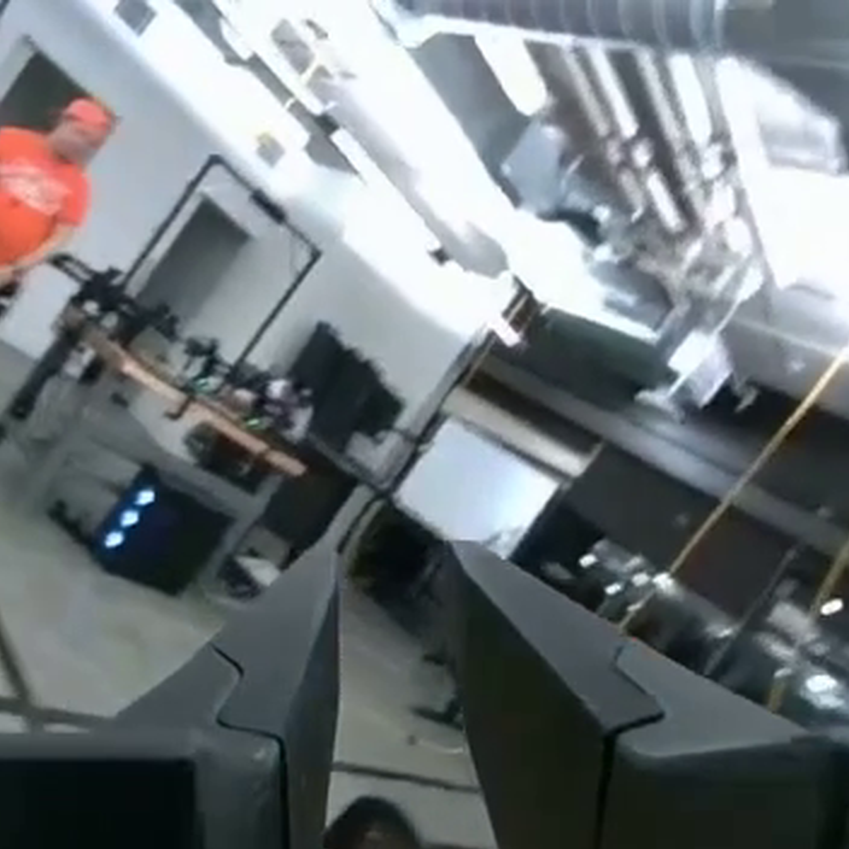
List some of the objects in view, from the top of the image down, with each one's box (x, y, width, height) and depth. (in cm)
black monitor: [289, 321, 58, 87]; 482.2 cm
black monitor: [357, 369, 48, 68]; 491.5 cm
white board: [396, 420, 164, 135]; 477.6 cm
black computer tower: [89, 468, 140, 128]; 358.8 cm

